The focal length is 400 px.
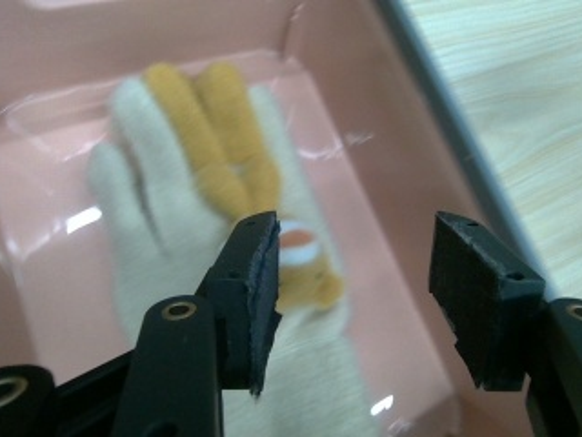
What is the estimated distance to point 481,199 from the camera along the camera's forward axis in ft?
0.467

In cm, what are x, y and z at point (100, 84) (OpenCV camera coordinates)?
(-10.0, -7.1, 21.6)

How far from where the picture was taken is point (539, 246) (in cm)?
23.5

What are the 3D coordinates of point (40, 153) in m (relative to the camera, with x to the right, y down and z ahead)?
(-0.123, -0.032, 0.203)

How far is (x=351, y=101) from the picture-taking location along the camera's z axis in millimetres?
205

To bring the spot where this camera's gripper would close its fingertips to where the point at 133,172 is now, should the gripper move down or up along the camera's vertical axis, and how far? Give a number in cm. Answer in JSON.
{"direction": "up", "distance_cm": 2.6}

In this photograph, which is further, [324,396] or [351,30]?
[351,30]

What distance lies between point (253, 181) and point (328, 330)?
0.230 feet

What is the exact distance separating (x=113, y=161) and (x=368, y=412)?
0.146m

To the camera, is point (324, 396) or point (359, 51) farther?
point (359, 51)

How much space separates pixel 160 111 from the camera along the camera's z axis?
7.27 inches

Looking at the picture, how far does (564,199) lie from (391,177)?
0.144 m

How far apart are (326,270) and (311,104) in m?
0.117

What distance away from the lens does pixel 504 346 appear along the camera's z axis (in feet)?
0.215

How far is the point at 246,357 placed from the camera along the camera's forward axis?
70 millimetres

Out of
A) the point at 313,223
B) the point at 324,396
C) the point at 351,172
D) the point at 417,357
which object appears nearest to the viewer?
the point at 324,396

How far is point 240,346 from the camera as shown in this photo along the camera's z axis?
0.230ft

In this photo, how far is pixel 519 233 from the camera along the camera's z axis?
0.132m

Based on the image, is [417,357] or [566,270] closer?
[417,357]

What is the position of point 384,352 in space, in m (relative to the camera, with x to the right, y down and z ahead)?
(0.049, 0.069, 0.201)

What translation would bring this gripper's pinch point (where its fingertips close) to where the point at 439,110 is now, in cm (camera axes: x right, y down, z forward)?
(3.9, -4.9, 3.8)

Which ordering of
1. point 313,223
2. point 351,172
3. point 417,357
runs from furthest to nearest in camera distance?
point 351,172, point 417,357, point 313,223

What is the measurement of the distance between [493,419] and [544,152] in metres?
0.178

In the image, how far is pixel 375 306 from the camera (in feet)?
0.678

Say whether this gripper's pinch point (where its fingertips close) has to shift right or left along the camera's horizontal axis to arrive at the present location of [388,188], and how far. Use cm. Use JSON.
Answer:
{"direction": "right", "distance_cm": 3.1}

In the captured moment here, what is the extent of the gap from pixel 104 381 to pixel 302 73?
0.694 ft

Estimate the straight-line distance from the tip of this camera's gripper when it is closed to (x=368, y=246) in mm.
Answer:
107
